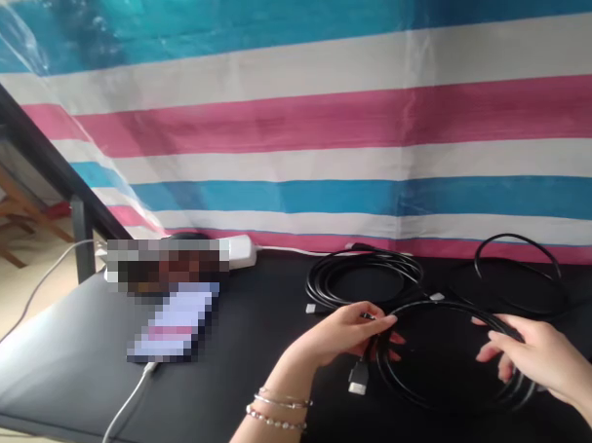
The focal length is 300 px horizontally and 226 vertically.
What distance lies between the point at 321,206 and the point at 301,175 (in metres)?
0.073

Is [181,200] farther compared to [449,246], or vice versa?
[181,200]

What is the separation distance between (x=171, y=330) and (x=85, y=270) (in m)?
0.302

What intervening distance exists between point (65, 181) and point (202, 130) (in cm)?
30.2

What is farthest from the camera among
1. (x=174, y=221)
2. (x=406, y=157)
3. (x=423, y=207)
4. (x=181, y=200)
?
(x=174, y=221)

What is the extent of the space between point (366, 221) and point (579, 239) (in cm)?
30.9

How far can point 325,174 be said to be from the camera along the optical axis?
429mm

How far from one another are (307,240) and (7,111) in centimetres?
47.1

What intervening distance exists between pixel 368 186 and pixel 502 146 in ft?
0.548

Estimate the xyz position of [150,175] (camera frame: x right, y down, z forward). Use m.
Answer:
(-0.221, -0.089, 0.524)

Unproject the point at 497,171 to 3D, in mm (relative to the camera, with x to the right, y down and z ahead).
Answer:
(249, -82, 364)

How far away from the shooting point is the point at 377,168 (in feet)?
1.318

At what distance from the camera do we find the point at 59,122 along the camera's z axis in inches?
24.22

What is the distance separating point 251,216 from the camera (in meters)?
0.541

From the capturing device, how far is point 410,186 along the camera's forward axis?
410 millimetres

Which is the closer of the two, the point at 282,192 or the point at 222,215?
the point at 282,192

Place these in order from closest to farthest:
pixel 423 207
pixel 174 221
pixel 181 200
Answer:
pixel 423 207, pixel 181 200, pixel 174 221

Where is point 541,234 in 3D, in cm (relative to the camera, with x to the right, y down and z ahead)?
(35.7, 2.3, 40.5)

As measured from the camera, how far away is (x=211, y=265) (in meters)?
0.494

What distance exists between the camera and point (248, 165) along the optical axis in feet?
1.491

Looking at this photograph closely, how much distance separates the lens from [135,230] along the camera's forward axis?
83.3 cm

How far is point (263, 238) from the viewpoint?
1.872ft

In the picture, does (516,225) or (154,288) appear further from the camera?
(154,288)
